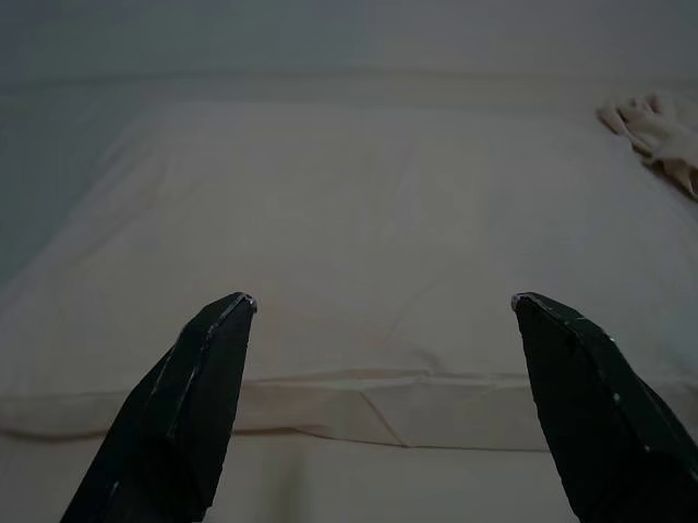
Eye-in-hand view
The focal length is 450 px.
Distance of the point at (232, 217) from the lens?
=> 349mm.
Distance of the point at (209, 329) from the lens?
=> 83mm.
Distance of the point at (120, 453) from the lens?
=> 62mm.
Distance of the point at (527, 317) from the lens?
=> 104mm.
